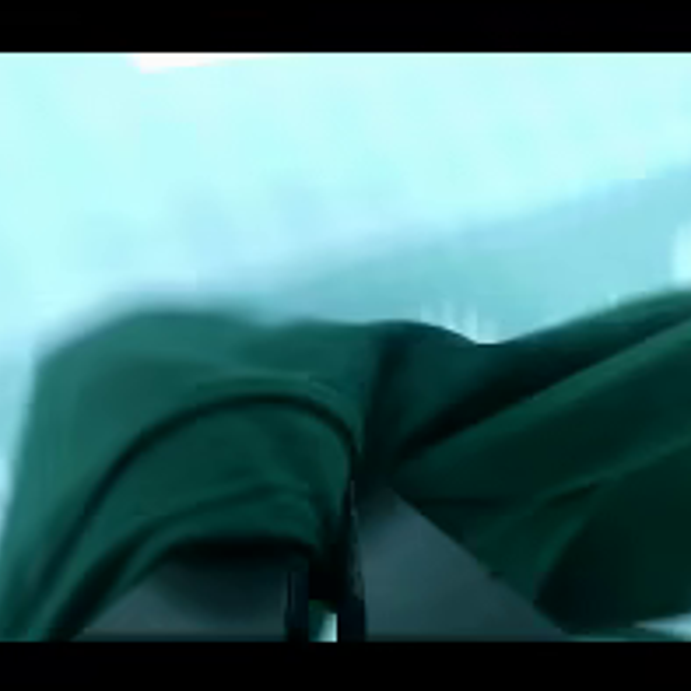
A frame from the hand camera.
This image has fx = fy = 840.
When the surface at 573,229 and the surface at 82,149 are compared by distance to the camera, the closer is the surface at 82,149.
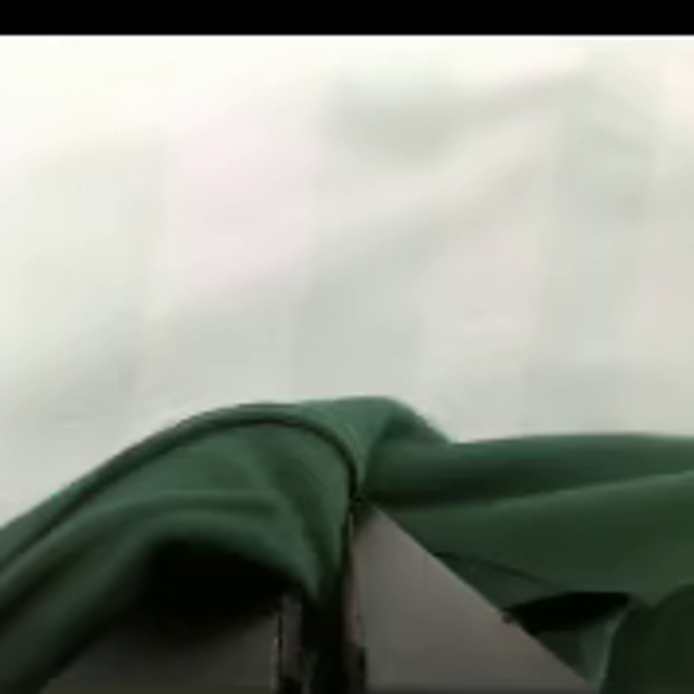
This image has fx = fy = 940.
When the surface at 625,331 and the surface at 386,268 are compared by distance to the camera, the closer is the surface at 386,268.
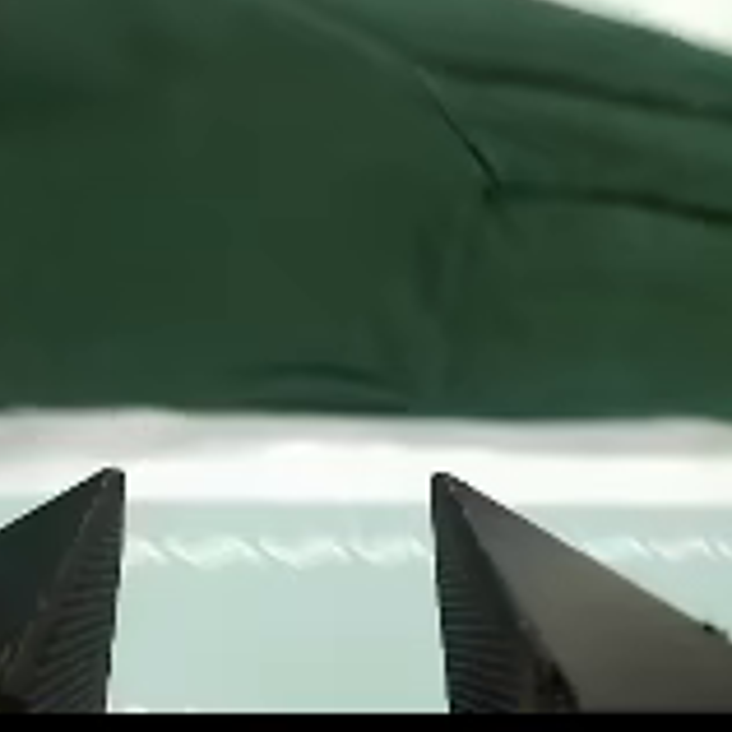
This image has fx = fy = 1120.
When the surface at 609,465 and the surface at 113,71 are compared by distance to the camera, the closer is the surface at 113,71.
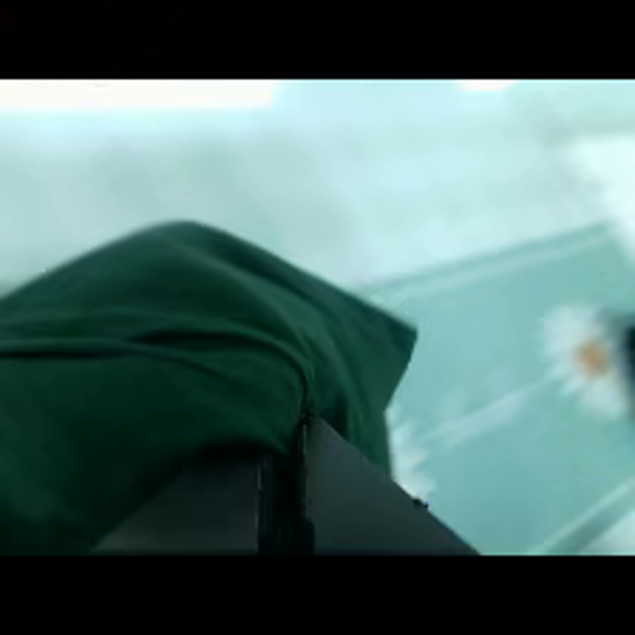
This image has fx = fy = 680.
When the surface at 239,128 and the surface at 630,256 are compared by distance to the camera, the closer is the surface at 239,128.
